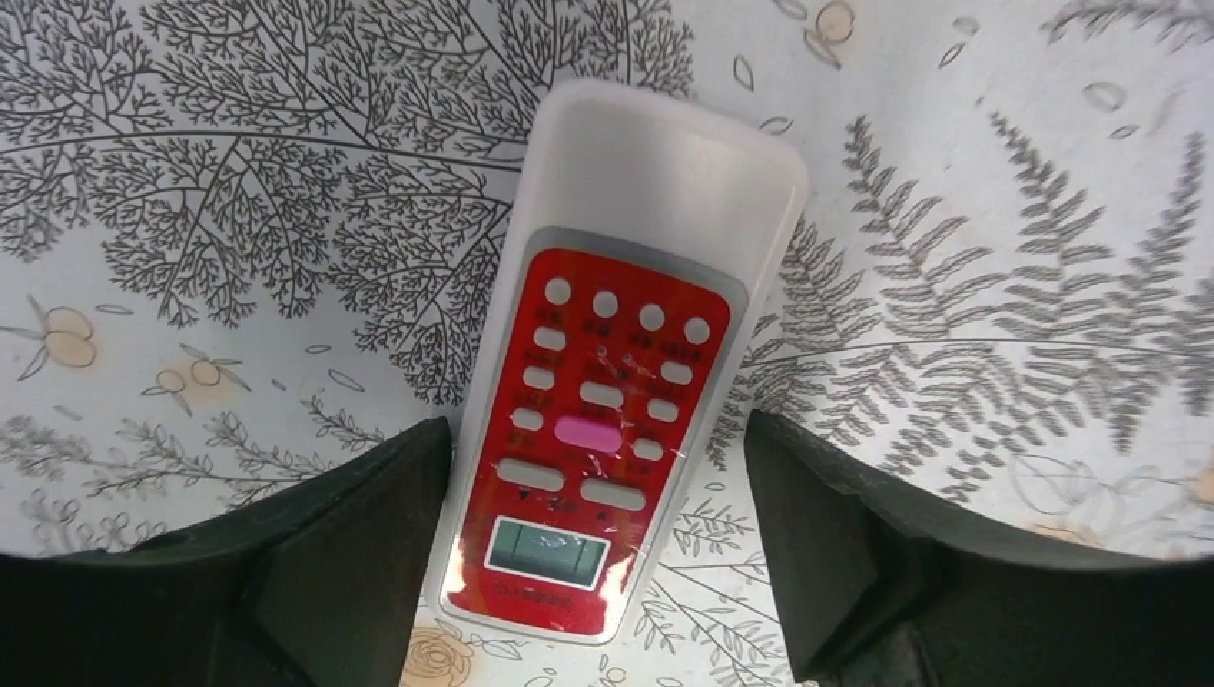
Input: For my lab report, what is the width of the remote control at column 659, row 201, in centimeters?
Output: Probably around 5.3 cm.
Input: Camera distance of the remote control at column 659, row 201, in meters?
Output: The depth is 0.116 m.
